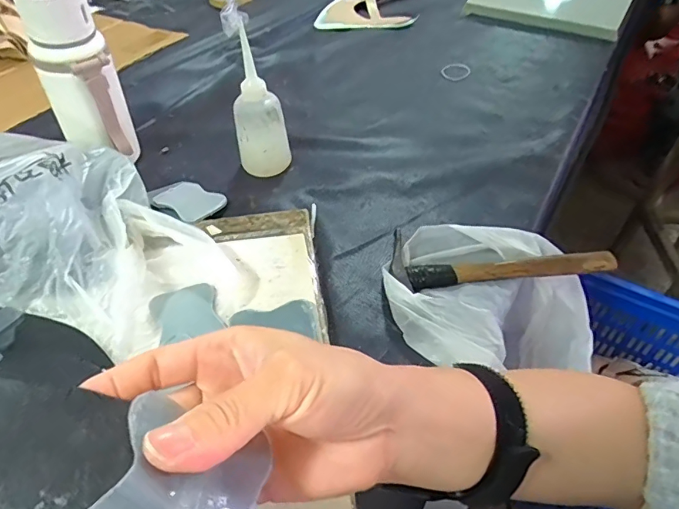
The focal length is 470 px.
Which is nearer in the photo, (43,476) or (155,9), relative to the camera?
(43,476)

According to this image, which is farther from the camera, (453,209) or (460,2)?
(460,2)

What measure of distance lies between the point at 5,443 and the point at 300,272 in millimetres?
319

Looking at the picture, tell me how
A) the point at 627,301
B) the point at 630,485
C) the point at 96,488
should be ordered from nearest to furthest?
the point at 96,488, the point at 630,485, the point at 627,301

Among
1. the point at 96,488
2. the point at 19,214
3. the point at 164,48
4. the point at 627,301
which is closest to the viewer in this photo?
the point at 96,488

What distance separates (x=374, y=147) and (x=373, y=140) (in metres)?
0.017

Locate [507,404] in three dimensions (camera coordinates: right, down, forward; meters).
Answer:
(0.087, 0.078, 0.243)

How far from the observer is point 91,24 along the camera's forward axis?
505 millimetres

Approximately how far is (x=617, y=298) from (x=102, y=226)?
951 mm

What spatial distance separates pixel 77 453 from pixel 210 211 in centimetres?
40.3

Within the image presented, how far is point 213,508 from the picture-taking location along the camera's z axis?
0.527 ft

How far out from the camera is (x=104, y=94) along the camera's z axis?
1.741 ft

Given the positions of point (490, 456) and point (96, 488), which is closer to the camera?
point (96, 488)

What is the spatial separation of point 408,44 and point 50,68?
1.912 ft

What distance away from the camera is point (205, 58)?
77.9 cm

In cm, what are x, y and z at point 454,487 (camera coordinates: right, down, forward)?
(5.7, 11.6, 23.2)

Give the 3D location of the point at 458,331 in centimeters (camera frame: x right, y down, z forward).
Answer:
(10.6, 6.8, 41.8)

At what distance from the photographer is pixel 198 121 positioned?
2.234ft

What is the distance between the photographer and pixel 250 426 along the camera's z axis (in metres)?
0.167

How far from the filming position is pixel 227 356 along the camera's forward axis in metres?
0.207

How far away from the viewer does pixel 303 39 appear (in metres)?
0.850

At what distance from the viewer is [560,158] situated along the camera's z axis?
23.97 inches

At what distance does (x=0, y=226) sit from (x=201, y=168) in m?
0.258
